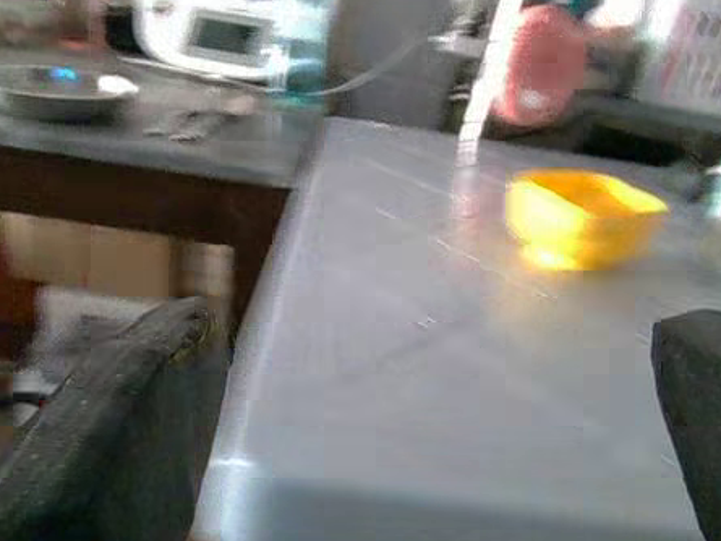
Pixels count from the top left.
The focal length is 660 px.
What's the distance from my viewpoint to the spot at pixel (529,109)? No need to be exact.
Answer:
It's about 0.87 metres away.
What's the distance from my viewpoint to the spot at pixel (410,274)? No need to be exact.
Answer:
It's about 0.43 metres away.
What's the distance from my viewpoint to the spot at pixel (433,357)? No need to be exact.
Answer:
It's about 0.33 metres away.
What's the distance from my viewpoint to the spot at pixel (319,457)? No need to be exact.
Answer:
It's about 0.25 metres away.
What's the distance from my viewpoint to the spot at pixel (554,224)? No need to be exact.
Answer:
It's about 0.47 metres away.
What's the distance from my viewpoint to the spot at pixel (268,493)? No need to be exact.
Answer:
It's about 0.24 metres away.
